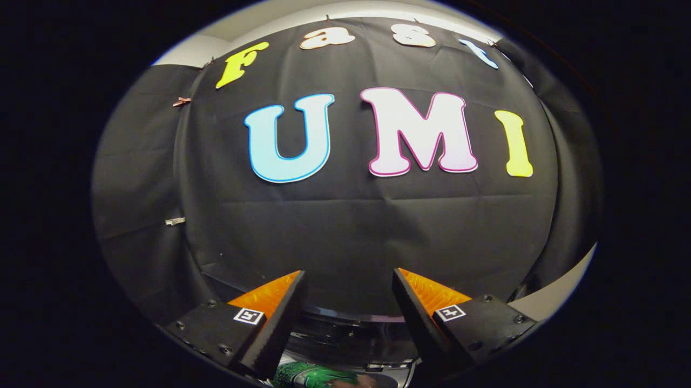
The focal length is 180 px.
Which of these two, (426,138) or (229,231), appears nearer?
(426,138)

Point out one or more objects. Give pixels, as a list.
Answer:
- dark washing machine [351,328]

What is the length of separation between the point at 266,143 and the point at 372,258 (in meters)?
0.533

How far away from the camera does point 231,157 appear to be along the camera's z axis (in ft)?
1.692

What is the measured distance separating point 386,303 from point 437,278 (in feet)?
0.671

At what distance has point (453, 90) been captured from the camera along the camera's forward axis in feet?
1.313

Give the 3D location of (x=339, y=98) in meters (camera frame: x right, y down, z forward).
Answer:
(-0.030, -0.360, 0.455)

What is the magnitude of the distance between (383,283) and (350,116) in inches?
23.95

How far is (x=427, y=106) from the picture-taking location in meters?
0.428

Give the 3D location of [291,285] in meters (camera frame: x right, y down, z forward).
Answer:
(-0.043, 0.072, 0.112)

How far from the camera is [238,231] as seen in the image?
1.822ft

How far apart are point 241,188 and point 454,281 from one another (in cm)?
83.2

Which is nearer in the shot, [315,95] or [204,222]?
[315,95]

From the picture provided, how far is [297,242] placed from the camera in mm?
532

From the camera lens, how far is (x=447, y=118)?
42.5 centimetres

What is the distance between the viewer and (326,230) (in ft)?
1.690

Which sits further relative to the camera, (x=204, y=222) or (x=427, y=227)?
(x=204, y=222)

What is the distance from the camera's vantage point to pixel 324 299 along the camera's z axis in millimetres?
555
